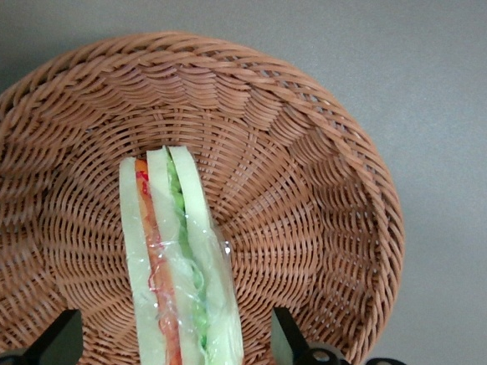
Input: How far am I from the sandwich seen at <176, 285>, measured at the fingertips? Give it in mm. No need to be exact.
Output: 16 millimetres
